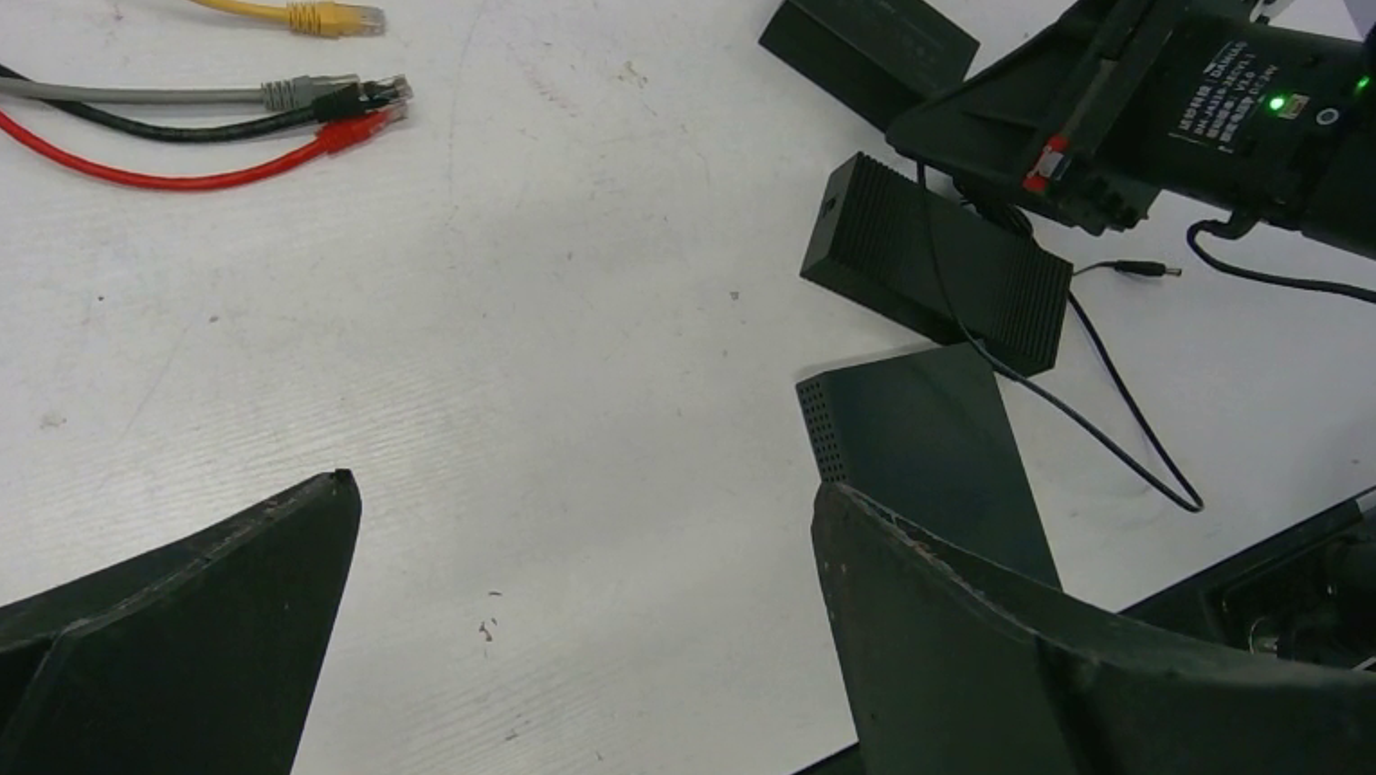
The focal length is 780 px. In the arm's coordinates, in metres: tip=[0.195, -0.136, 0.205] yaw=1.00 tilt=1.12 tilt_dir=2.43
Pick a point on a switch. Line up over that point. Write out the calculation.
Switch: at (935, 437)
Spot straight below the gripper: (472, 541)
Offset right in the picture ≈ 0.218 m
Offset up in the picture ≈ 0.053 m
Picture right, in the arm's axes = (cos(yaw), sin(yaw)) = (cos(1.00), sin(1.00)) = (0.540, 0.841)
Picture up, in the arm's axes = (-sin(yaw), cos(yaw)) = (-0.841, 0.540)
Move = offset right × picture right + offset up × picture up = 0.218 × (0.540, 0.841) + 0.053 × (-0.841, 0.540) = (0.073, 0.212) m
Target = tip + move = (0.195, -0.136) + (0.073, 0.212) = (0.268, 0.076) m
Length of the move = √(0.073² + 0.212²) = 0.224 m
Lined up before moving (within 0.02 m)? 0.224 ≥ 0.02, so no
